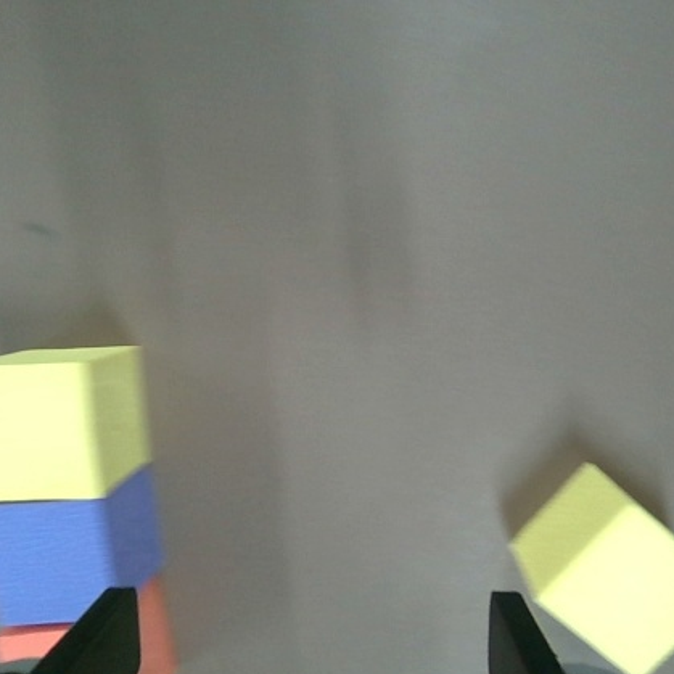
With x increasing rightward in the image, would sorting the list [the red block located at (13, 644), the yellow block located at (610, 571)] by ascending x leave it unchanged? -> yes
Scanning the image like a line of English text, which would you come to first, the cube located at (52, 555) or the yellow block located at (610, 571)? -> the cube
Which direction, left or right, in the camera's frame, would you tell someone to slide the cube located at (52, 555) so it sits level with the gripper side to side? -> right
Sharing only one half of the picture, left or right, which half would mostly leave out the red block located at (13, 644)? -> right
